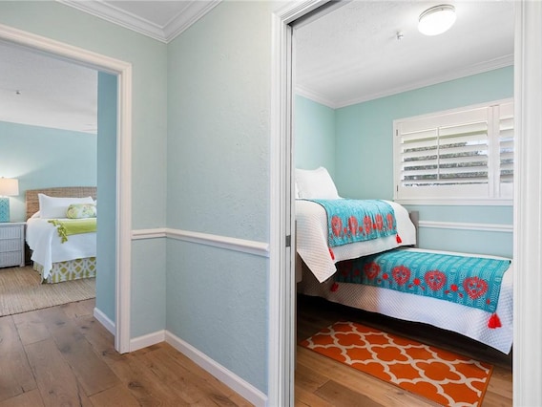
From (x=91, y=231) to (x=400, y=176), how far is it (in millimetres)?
4215

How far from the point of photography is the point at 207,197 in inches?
82.0

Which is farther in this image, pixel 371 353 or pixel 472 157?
pixel 472 157

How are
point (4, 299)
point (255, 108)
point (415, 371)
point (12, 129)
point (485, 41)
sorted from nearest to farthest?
point (255, 108) → point (415, 371) → point (485, 41) → point (4, 299) → point (12, 129)

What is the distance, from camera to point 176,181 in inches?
93.5

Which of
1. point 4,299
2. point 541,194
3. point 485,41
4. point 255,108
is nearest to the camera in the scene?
point 541,194

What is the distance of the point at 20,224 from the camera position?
16.4 ft

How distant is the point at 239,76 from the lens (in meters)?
1.86

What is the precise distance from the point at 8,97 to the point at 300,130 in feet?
13.1

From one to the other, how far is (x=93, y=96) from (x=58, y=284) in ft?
8.32

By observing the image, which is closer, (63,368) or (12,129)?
(63,368)

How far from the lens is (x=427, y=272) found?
2.59 m

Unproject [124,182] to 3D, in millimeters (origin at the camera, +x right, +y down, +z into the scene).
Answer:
(-1073, -157, 2243)

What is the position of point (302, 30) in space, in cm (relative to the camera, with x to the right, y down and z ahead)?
(26, -141, 256)

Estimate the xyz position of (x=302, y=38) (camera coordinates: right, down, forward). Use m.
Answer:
(0.26, -1.41, 2.68)

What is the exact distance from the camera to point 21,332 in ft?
8.30

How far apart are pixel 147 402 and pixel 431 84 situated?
3.96 m

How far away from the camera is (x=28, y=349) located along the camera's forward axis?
7.41 ft

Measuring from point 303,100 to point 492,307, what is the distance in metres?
2.86

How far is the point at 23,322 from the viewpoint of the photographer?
2744 mm

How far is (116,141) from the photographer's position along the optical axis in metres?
2.33

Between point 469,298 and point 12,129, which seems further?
point 12,129

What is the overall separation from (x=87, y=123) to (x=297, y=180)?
14.6 feet
